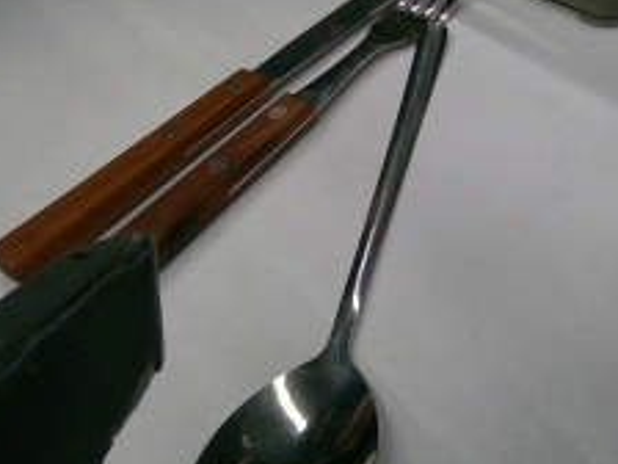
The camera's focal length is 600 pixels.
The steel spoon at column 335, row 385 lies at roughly 13.4 cm from the camera.
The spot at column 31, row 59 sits 25.8 cm from the camera.
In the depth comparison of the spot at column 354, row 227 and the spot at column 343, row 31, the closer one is the spot at column 354, row 227.
